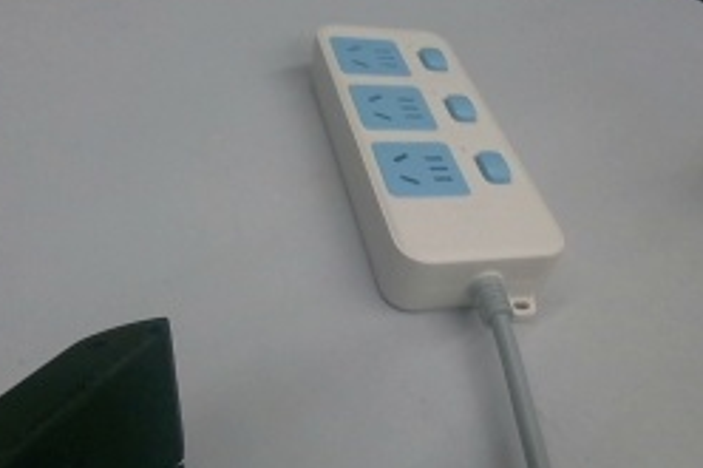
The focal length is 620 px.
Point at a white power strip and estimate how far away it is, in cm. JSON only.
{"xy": [457, 222], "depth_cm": 23.3}
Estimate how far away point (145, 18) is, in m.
0.33
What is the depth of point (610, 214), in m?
0.31
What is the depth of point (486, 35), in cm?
40.3
